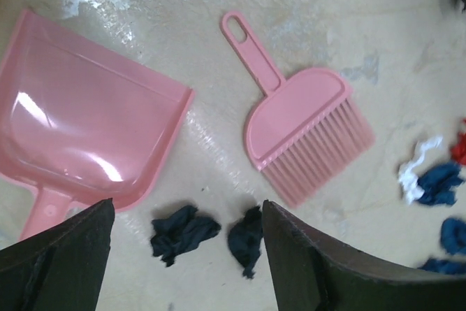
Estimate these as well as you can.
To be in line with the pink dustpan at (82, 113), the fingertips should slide 9.5 cm left.
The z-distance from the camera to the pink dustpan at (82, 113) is 25.6 cm.
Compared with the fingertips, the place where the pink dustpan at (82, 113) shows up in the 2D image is higher.
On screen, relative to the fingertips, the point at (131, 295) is lower.
